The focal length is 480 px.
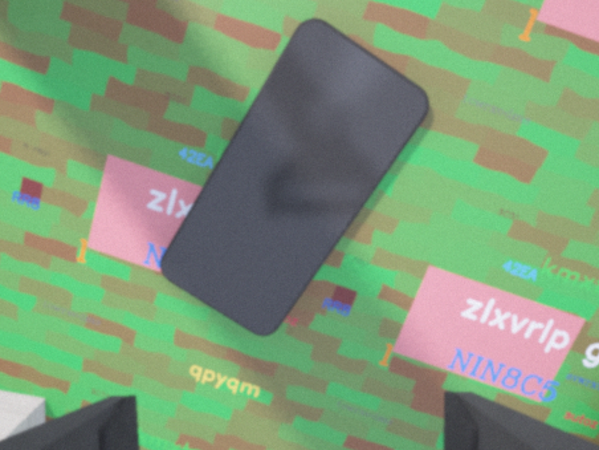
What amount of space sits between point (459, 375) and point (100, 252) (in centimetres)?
20.7

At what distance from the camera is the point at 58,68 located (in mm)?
238

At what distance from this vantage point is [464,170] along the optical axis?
23.6 centimetres

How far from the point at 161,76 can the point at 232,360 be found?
0.155m

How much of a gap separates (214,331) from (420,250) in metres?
0.121

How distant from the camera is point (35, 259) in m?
0.260

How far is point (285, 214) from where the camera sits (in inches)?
9.35

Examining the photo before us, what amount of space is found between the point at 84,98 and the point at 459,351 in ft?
0.771

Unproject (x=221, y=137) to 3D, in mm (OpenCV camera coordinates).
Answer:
(-39, -43, 240)

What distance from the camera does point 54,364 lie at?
0.273 metres

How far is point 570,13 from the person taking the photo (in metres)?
0.218

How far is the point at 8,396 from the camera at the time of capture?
0.904 ft

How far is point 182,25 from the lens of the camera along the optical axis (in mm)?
230

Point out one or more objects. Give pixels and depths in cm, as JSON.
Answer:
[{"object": "phone", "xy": [293, 177], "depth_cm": 23.3}]

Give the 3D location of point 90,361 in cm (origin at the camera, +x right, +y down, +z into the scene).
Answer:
(-12.1, 7.9, 27.1)
